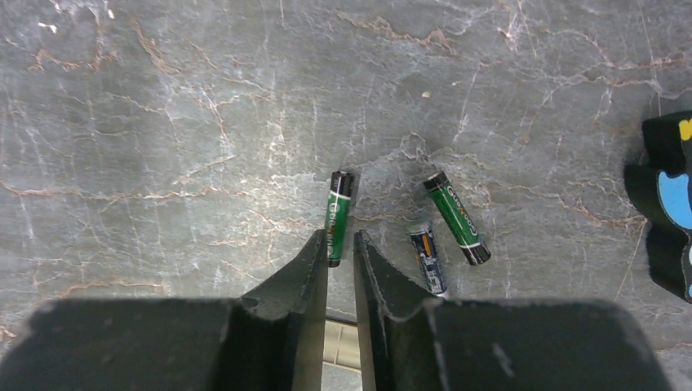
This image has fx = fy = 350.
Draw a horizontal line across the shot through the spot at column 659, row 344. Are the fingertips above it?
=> yes
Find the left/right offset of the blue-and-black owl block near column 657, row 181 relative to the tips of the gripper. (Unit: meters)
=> right: 0.112 m
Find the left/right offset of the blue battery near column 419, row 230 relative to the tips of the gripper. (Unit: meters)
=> right: 0.033 m
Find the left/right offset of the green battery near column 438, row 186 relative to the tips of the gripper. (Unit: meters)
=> right: 0.041 m
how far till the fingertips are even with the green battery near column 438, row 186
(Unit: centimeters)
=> about 1.4 cm
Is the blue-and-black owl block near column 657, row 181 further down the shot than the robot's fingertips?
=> no
